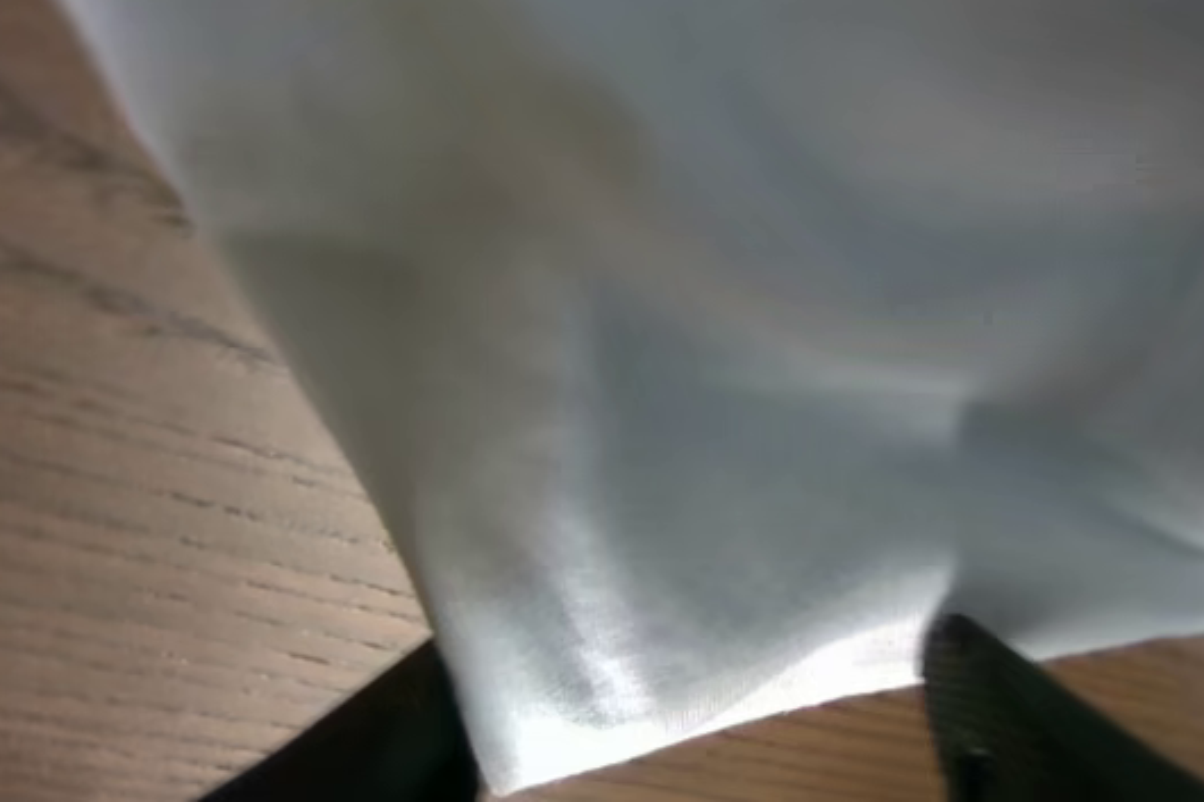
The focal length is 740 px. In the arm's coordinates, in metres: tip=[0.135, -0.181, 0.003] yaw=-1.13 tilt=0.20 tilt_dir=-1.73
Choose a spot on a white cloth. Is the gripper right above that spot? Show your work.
White cloth: at (825, 303)
Where the gripper would land: (691, 582)
Error right in the image: about 0.016 m
Error up in the image: about 0.042 m
Image right, in the arm's axes = (cos(yaw), sin(yaw)) = (cos(-1.13), sin(-1.13)) = (0.427, -0.904)
Image up, in the arm's axes = (-sin(yaw), cos(yaw)) = (0.904, 0.427)
Move = error right * image right + error up * image up = 0.016 * (0.427, -0.904) + 0.042 * (0.904, 0.427) = (0.045, 0.003) m
Target = tip + move = (0.135, -0.181) + (0.045, 0.003) = (0.180, -0.178) m
Distance to move = sqrt(0.045^2 + 0.003^2) = 0.045 m
Lined up (within 0.02 m)? 0.045 >= 0.02, so no
